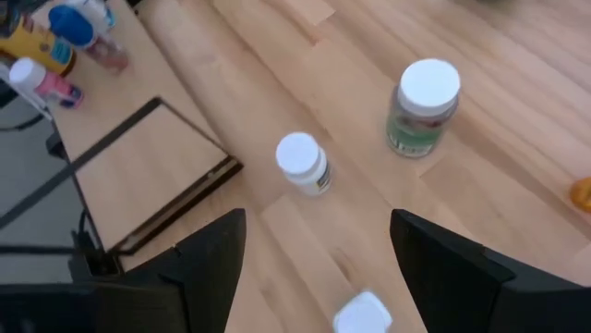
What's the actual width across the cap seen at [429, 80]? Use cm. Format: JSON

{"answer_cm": 4.9}

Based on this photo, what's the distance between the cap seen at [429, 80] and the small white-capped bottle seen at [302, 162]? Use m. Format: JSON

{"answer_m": 0.136}

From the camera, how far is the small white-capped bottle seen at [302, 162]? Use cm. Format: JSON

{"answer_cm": 29.4}

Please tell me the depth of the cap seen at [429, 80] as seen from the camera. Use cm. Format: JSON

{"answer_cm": 26.6}

